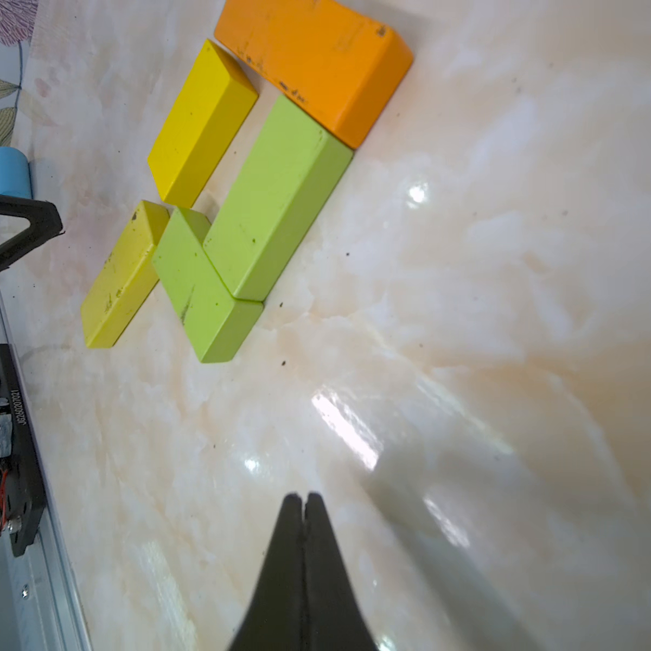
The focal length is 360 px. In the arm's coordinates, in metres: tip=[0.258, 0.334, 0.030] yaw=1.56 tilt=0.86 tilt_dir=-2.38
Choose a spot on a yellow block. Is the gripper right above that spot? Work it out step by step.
Yellow block: at (217, 98)
Spot straight below the gripper: (354, 499)
Offset right in the picture ≈ -0.051 m
Offset up in the picture ≈ 0.134 m
Picture right, in the arm's axes = (cos(yaw), sin(yaw)) = (cos(1.56), sin(1.56)) = (0.011, 1.000)
Picture up, in the arm's axes = (-sin(yaw), cos(yaw)) = (-1.000, 0.011)
Move = offset right × picture right + offset up × picture up = -0.051 × (0.011, 1.000) + 0.134 × (-1.000, 0.011) = (-0.135, -0.050) m
New position = tip + move = (0.258, 0.334) + (-0.135, -0.050) = (0.123, 0.284) m
Length of the move = √((-0.135)² + (-0.050)²) = 0.144 m
Lined up (within 0.02 m)? 0.144 ≥ 0.02, so no
